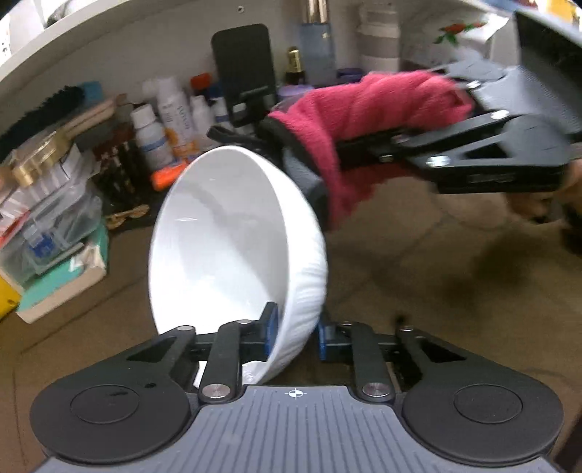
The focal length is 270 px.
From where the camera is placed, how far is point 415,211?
0.794 feet

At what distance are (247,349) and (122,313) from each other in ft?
0.56

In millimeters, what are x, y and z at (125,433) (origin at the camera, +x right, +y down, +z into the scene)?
(-34, 37, 36)

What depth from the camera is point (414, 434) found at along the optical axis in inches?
1.59

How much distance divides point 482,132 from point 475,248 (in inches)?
5.24

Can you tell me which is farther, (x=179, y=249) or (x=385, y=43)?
(x=385, y=43)

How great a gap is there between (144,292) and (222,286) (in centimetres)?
10.2

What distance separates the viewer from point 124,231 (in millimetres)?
263

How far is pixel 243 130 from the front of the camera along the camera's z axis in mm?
298

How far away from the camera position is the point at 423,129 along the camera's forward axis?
0.12 metres

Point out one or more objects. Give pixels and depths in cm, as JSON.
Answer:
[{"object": "black phone stand", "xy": [247, 73], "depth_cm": 25.4}, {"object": "pink cloth", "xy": [363, 120], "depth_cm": 12.7}, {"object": "white ribbed bowl", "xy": [232, 247], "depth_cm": 15.8}]

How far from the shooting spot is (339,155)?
145 mm

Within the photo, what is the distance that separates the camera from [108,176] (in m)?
0.24

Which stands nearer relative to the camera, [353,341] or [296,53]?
[353,341]

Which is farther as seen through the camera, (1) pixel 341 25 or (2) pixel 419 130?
(1) pixel 341 25

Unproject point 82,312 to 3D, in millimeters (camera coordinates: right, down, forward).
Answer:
(-206, 65, 194)

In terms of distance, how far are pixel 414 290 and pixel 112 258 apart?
11.28 inches

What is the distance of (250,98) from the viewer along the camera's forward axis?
272 mm
